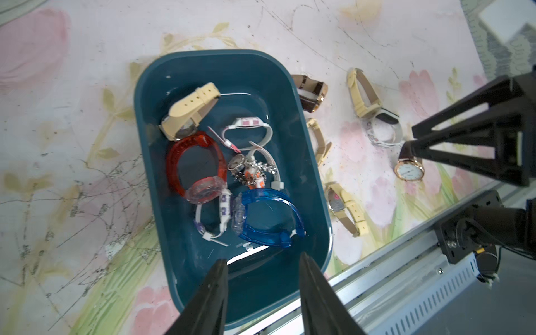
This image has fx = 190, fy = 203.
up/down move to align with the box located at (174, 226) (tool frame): Down 5.1 cm.
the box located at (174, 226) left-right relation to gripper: Left.
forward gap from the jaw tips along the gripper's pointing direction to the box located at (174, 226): 8.1 cm.
